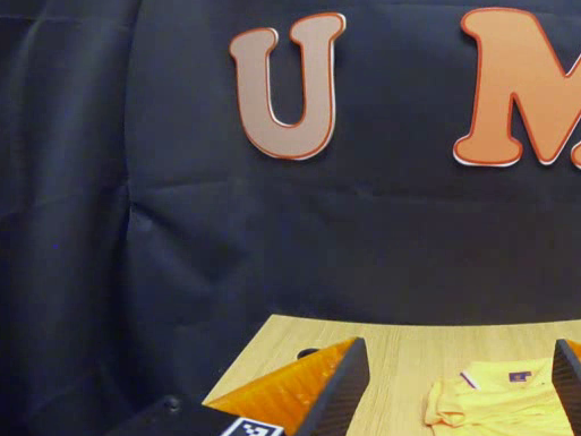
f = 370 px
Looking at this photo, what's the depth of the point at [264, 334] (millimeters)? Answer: 760 mm.
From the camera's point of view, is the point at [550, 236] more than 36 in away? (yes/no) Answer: No.
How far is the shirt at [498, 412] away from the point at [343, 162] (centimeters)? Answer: 55.0 cm.
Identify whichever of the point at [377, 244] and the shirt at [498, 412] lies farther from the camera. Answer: The point at [377, 244].
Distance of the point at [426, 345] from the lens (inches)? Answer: 24.9 in.
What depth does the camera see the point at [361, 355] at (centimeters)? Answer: 14.8 cm.
